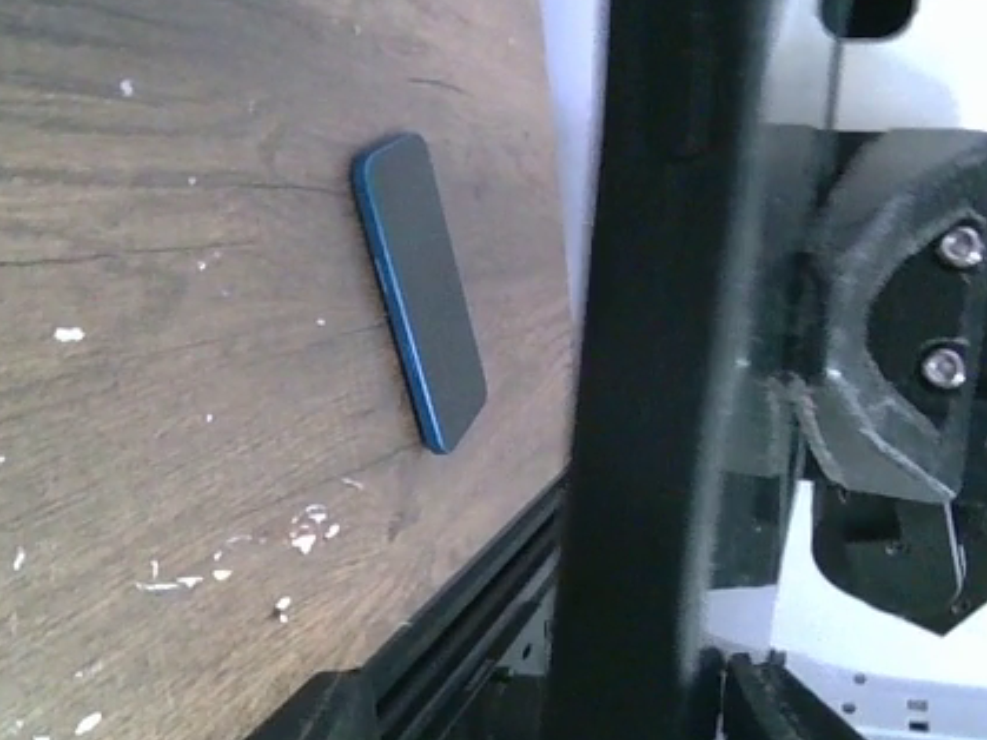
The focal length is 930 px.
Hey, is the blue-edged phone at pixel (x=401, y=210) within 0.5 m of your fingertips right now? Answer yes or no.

yes

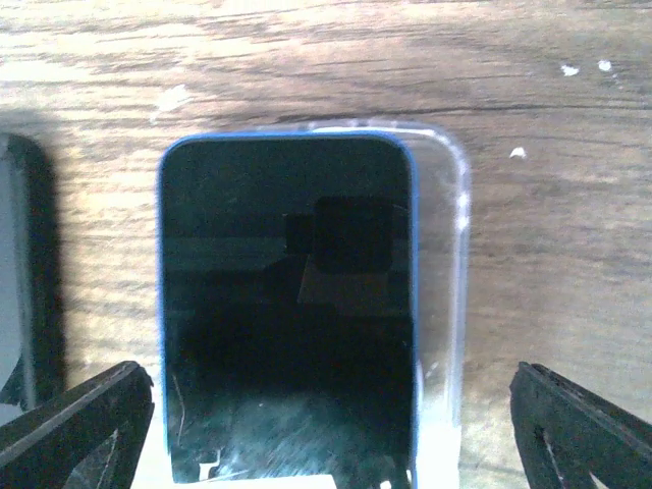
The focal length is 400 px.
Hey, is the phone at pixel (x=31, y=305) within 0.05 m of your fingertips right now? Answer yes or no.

no

